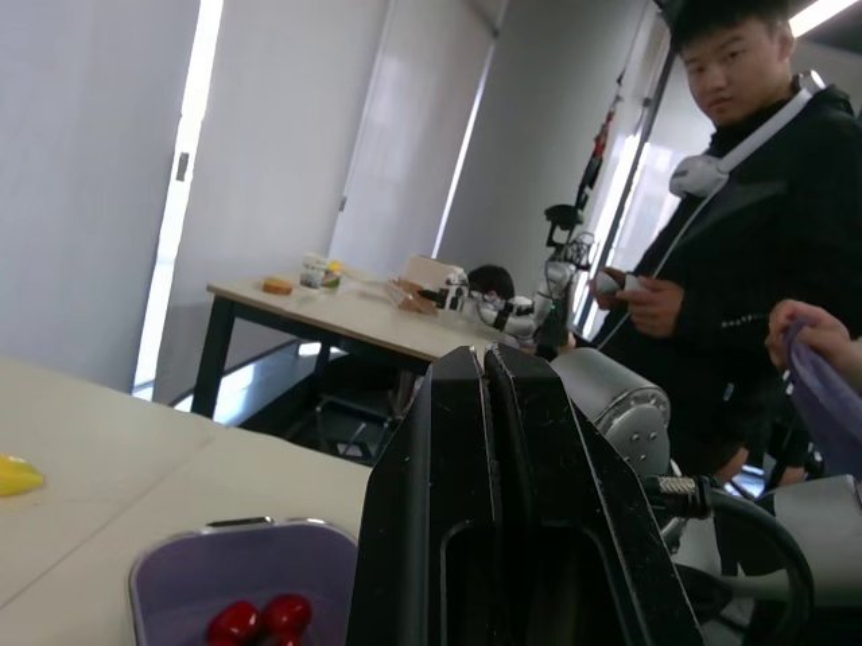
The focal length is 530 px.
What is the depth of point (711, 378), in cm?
92.5
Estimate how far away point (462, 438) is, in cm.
6.6
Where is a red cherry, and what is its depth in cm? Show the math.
Position in the image: (288, 611)
Edge pixels: (263, 616), (311, 613)
Span in the image = sqrt((311 - 263)^2 + (616 - 613)^2) = 48 px
True span ≈ 3.1 cm
Depth = focal length * true span / span in the image = 530 * 3.1 / 48 = 34.2 cm
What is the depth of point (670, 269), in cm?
94.9
